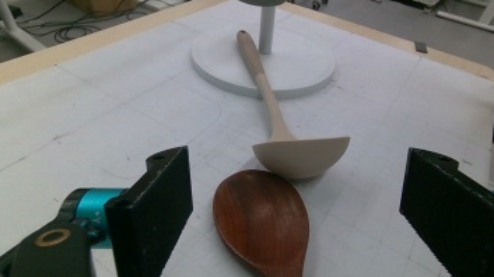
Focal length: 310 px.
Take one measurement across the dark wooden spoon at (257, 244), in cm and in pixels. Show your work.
True size ≈ 5.9 cm
Opposite edges: (226, 244), (307, 244)
Size in the image = 307 - 226 = 81 px
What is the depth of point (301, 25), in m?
0.553
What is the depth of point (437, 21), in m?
2.435
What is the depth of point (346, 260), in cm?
23.3
